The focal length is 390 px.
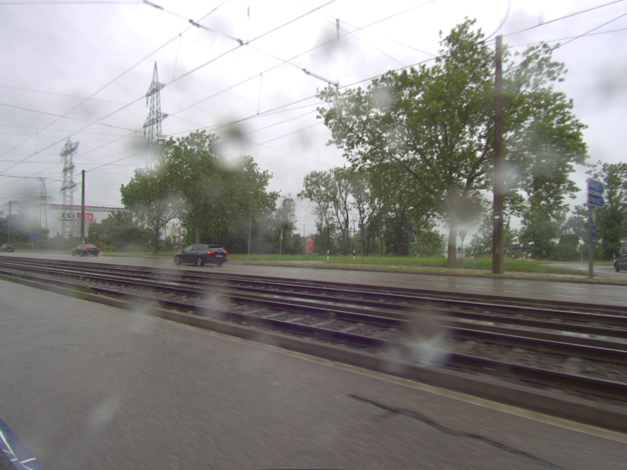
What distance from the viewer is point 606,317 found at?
7546 mm

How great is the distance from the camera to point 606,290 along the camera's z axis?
13519 mm

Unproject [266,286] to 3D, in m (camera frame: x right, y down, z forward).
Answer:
(-1.74, 1.84, 14.44)

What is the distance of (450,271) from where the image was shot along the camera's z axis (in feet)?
68.5

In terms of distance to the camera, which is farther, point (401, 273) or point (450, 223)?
point (450, 223)

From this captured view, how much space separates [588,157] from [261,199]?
32251 millimetres

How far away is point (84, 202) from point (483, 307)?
60381 mm

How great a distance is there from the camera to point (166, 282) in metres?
15.0

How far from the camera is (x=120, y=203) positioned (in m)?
47.2

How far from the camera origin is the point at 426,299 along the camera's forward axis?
10586 mm

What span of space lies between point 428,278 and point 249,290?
10.00 meters

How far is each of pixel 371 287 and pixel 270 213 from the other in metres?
53.2

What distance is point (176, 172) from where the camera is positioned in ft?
128

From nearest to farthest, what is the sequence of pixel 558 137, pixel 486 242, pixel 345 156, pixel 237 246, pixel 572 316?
pixel 572 316
pixel 558 137
pixel 345 156
pixel 237 246
pixel 486 242

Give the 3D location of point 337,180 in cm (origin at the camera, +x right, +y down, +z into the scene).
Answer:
(349, -790, 5862)

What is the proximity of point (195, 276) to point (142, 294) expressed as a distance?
5519 millimetres

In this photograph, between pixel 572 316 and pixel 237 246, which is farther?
pixel 237 246

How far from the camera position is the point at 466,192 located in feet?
84.5

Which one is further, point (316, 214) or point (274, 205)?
point (274, 205)

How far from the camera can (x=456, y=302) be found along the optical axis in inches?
397

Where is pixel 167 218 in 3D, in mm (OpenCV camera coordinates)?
(-19709, -2125, 52108)

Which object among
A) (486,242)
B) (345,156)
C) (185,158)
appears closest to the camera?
(345,156)

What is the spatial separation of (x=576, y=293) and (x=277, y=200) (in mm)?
57556
